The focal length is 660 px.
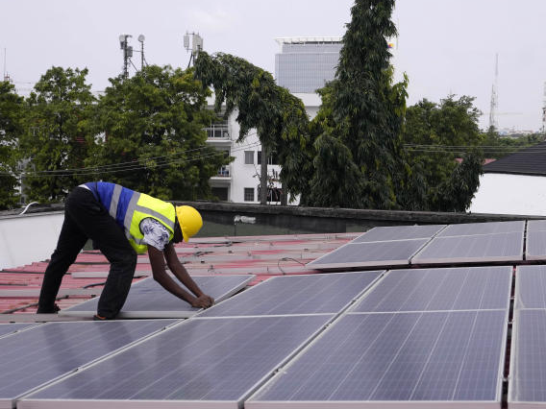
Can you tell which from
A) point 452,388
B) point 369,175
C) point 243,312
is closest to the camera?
point 452,388

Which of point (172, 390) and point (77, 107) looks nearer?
point (172, 390)

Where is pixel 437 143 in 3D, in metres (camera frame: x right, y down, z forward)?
(15.08, -5.59, 60.29)

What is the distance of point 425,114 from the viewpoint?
6108cm

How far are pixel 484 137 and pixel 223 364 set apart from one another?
79.1 metres

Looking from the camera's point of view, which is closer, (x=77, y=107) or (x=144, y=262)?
(x=144, y=262)

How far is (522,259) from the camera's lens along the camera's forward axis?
7.21 metres

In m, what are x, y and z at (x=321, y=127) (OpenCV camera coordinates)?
(2.23, -3.55, 30.38)

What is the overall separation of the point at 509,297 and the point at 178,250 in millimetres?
7809

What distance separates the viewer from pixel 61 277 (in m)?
6.66

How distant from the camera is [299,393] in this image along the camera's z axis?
3508mm

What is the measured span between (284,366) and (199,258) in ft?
23.1

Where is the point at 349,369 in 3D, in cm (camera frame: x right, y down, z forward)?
(43, 93, 376)

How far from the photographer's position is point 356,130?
2852 cm

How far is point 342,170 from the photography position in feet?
86.9

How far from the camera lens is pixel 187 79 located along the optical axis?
4725cm

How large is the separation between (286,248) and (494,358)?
7.93 meters

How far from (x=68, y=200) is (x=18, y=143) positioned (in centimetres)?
4658

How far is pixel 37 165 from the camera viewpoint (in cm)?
4825

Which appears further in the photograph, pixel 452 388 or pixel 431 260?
pixel 431 260

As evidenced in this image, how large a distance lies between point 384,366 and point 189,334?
1787 millimetres

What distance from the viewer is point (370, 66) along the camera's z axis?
28345mm

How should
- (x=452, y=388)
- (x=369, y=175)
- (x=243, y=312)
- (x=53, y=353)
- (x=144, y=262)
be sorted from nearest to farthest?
(x=452, y=388)
(x=53, y=353)
(x=243, y=312)
(x=144, y=262)
(x=369, y=175)
